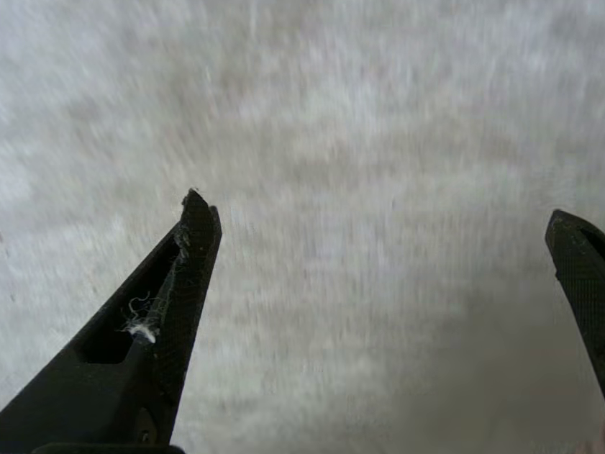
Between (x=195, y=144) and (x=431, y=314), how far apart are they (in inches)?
8.60

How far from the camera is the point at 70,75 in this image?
0.357 m

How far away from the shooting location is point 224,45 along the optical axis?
347 mm

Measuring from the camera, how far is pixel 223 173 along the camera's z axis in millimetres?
349

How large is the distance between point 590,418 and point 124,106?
17.09 inches

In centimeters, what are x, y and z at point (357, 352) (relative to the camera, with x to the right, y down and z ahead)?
(4.6, 9.8, 36.2)

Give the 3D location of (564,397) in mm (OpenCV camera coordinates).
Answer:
(214, 139, 355)

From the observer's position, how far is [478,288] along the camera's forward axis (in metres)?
0.355

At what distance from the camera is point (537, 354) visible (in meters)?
0.354

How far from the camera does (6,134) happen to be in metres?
0.385

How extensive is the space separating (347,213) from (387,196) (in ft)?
0.117

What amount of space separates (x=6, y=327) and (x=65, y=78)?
230 mm

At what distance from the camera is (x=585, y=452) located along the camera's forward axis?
0.361m

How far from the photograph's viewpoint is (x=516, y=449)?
1.199 ft

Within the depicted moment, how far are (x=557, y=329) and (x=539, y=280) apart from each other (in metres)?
0.042

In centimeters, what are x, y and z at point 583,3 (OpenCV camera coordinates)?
(18.4, -14.6, 29.2)

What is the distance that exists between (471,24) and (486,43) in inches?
0.65

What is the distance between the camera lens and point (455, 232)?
0.352 metres
